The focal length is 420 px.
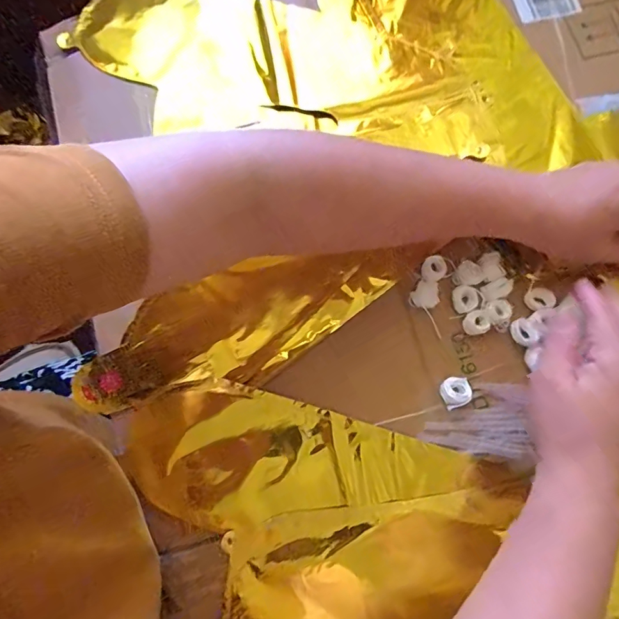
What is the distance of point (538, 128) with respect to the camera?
0.381m

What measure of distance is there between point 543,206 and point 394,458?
21.8cm

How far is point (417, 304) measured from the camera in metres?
0.346

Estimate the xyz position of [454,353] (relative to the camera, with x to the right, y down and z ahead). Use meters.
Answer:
(0.119, 0.036, 0.346)

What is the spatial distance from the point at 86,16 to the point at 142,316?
0.320m

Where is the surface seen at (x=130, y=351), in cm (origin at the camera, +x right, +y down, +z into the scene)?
(-14.5, 3.4, 33.9)

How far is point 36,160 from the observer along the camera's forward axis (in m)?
0.185

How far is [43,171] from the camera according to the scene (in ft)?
0.601

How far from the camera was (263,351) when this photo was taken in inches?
13.40

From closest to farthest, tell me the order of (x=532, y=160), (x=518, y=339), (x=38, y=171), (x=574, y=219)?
(x=38, y=171)
(x=574, y=219)
(x=518, y=339)
(x=532, y=160)

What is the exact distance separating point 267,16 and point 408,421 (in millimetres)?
389

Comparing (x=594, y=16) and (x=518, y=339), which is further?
(x=594, y=16)

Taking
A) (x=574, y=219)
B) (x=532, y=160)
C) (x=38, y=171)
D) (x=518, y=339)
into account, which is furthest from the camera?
(x=532, y=160)

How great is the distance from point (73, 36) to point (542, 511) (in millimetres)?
566

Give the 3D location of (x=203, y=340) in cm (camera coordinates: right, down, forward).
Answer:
(-8.7, 2.6, 34.7)

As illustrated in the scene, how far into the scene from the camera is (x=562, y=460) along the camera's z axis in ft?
0.853

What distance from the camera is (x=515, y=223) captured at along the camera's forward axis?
0.315m

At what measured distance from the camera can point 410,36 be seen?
0.403 m

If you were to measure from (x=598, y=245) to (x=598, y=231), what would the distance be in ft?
0.046

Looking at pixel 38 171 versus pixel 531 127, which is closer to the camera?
pixel 38 171

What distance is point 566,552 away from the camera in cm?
23.7

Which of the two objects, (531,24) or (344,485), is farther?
(531,24)

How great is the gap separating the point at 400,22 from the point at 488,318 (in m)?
0.296
